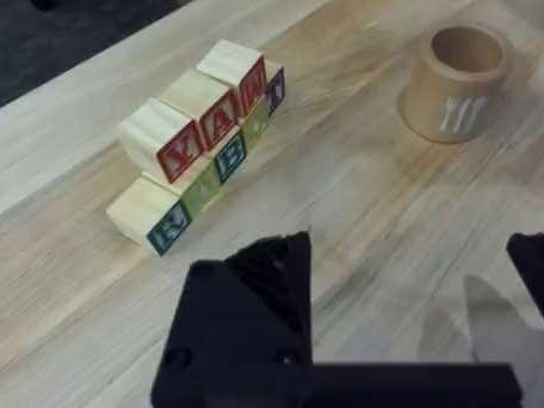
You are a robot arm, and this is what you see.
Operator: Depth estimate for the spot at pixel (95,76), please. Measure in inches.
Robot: Maybe 14.1 inches.
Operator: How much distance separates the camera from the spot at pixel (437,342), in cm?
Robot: That's 22.9 centimeters.
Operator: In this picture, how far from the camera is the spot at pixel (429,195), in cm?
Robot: Its depth is about 27.9 centimeters.
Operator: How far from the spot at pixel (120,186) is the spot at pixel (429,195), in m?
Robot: It's about 0.203 meters.
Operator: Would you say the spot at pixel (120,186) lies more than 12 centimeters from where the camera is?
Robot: Yes
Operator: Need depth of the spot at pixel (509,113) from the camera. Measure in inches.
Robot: Approximately 12.2 inches.
